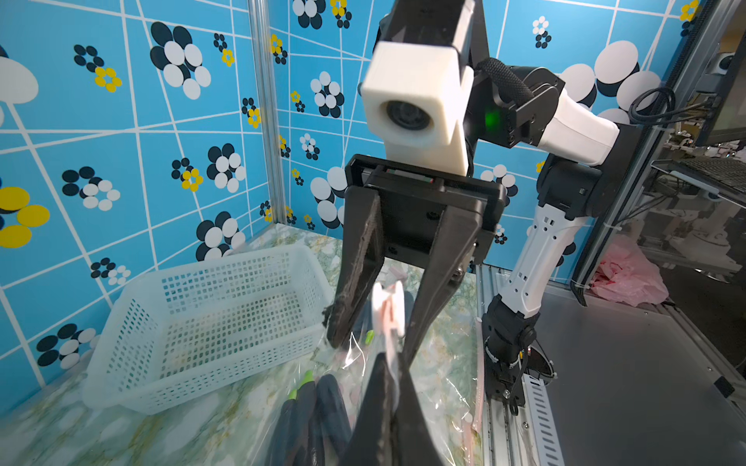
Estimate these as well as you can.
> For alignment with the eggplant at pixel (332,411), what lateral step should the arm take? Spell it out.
Left: nine centimetres
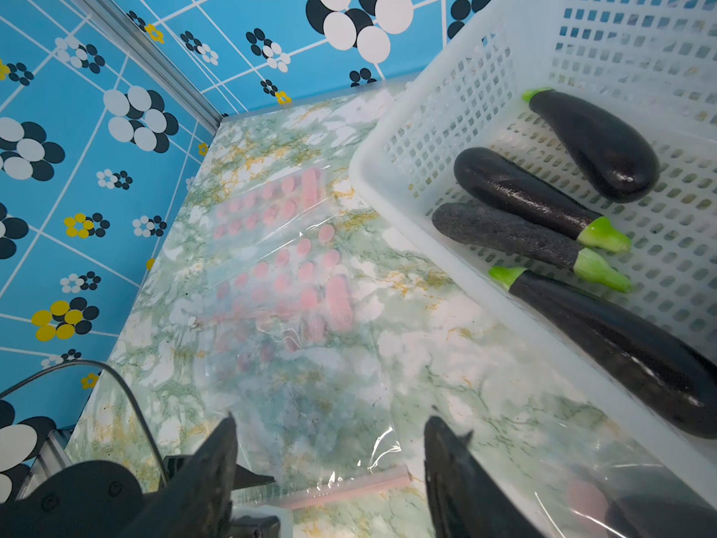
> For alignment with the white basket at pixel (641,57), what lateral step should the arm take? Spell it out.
Right: twenty-eight centimetres
